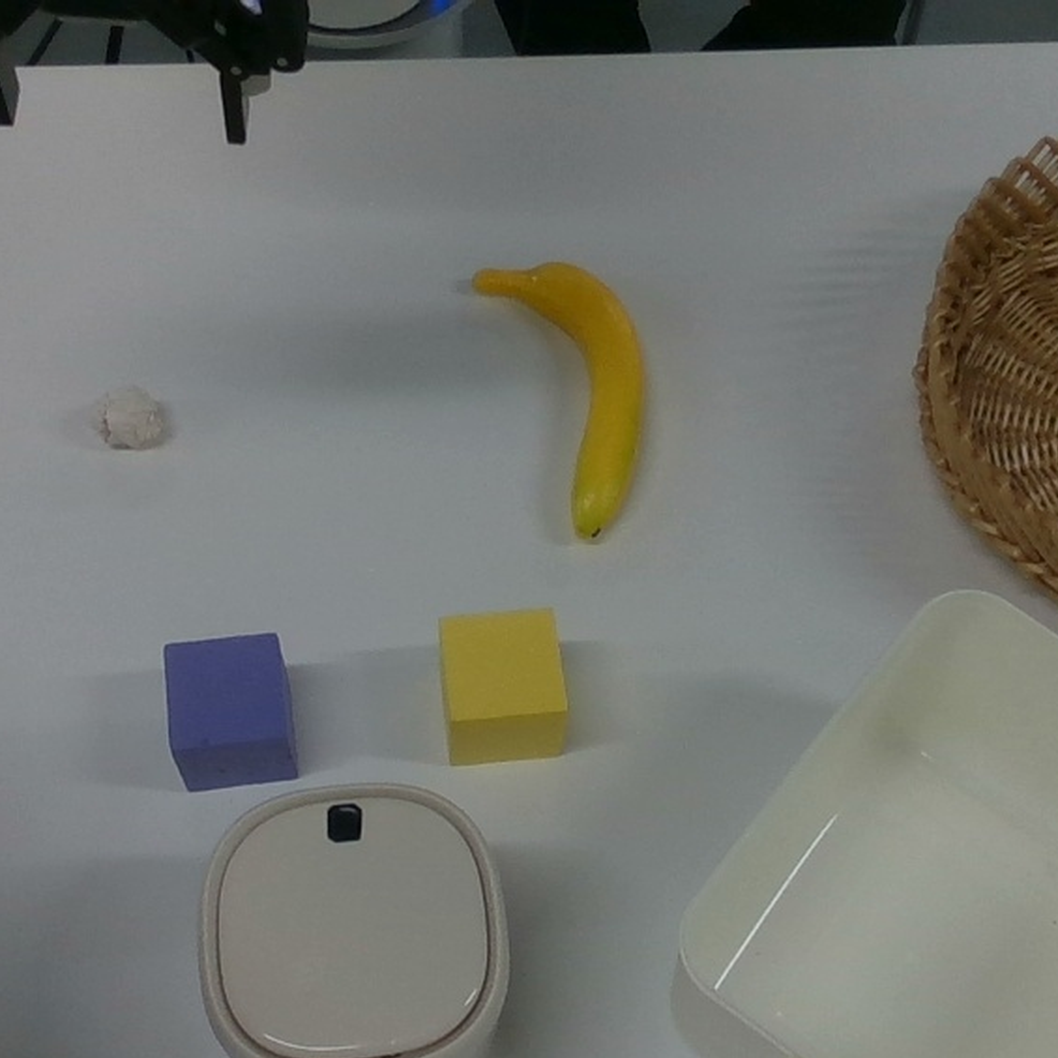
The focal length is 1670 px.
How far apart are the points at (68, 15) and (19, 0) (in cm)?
2.0
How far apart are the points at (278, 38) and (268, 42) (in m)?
0.005
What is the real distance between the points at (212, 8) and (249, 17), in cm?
1.9
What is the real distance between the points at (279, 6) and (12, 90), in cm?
13.2
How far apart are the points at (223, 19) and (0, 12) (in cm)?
8.3
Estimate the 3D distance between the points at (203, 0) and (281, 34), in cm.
3.2
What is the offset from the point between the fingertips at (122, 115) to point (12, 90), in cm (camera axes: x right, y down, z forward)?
-4.2, -0.7, -0.8
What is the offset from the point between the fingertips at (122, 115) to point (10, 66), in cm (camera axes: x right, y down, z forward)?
-4.1, -1.5, -1.4
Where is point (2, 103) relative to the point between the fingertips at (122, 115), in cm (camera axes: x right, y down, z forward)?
-4.3, 0.1, -1.8
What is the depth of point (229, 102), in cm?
65.0
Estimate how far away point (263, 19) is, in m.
0.609
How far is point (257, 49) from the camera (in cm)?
62.9
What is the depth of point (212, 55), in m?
0.625
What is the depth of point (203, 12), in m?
0.614
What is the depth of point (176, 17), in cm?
60.3
